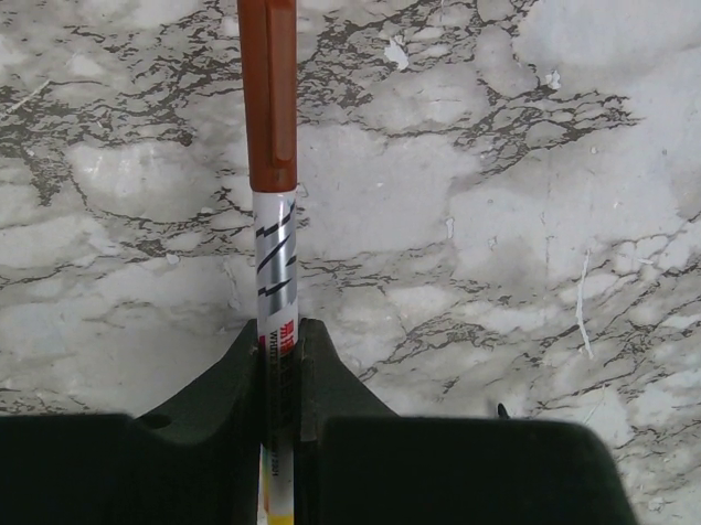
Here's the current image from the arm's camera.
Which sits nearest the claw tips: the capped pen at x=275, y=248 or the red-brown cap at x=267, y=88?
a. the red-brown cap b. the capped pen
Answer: b.
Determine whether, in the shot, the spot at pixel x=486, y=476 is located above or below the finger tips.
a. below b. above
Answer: a.
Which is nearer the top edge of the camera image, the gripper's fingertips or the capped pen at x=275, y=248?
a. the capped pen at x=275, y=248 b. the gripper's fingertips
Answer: a.
